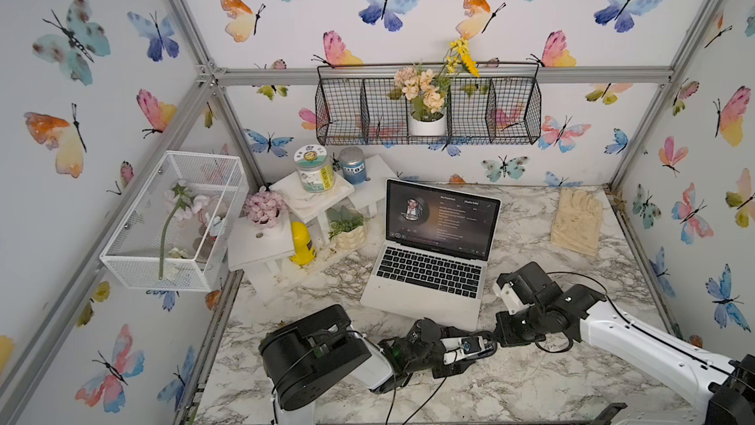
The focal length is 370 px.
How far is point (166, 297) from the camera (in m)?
0.83
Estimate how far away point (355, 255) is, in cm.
106.2
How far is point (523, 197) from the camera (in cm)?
121.2
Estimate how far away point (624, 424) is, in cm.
61.5
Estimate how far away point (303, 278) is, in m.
1.01
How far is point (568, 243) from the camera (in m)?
1.08
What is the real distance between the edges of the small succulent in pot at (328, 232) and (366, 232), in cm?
10.7
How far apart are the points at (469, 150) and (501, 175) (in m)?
0.15
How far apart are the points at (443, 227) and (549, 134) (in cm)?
44.4
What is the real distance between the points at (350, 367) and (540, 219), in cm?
82.7
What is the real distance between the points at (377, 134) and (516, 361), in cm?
73.5
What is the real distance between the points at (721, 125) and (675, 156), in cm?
16.8
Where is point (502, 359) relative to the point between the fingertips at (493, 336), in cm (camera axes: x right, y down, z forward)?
3.0, 6.9, 5.2
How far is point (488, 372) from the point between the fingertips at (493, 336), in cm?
9.8
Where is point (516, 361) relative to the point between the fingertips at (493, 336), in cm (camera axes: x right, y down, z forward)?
6.5, 7.4, 5.0
